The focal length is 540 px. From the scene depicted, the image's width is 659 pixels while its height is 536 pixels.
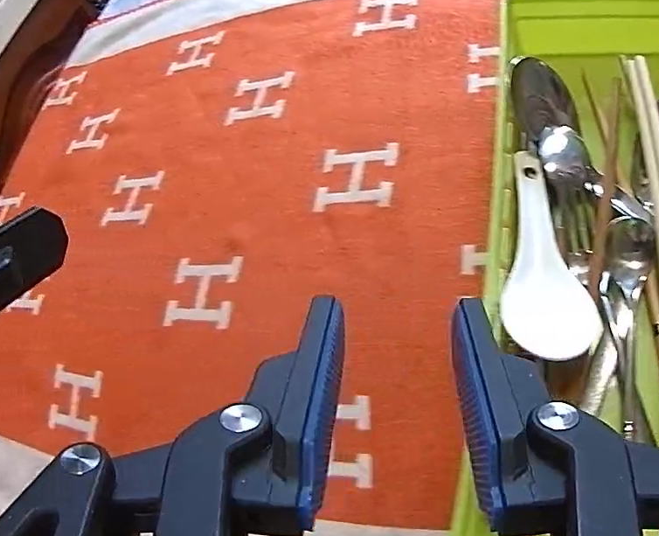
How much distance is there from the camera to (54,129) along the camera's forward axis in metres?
0.468

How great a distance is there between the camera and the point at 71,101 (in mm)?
481

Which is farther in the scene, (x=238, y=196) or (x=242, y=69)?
(x=242, y=69)

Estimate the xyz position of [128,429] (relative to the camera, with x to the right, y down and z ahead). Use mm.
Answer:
(-120, 98, 294)

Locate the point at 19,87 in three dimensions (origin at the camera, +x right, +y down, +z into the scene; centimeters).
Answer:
(-38.3, -19.9, 54.7)

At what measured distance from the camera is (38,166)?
0.449 metres

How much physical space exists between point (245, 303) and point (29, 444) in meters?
0.192

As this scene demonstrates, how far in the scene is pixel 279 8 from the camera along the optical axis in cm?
42.1

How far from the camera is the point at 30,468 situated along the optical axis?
306mm

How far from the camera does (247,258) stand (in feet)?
1.036

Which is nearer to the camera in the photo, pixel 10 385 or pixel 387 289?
pixel 387 289

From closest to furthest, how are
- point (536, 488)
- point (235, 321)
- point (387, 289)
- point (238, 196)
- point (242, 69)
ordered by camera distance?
point (536, 488) < point (387, 289) < point (235, 321) < point (238, 196) < point (242, 69)

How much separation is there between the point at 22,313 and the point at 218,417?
36.2 cm

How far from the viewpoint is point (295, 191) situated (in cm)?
32.4

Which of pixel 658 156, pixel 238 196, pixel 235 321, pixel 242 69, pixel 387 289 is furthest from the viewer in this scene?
pixel 242 69

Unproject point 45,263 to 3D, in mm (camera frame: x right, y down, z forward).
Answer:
(-83, 2, 141)

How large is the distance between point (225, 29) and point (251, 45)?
4.8 cm

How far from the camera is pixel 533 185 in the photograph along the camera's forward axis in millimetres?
252

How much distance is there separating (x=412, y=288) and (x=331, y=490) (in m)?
0.109

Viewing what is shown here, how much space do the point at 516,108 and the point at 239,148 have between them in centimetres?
18.9

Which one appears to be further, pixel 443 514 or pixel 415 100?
pixel 415 100

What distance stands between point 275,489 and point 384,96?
298 mm

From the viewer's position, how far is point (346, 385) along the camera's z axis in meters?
0.261
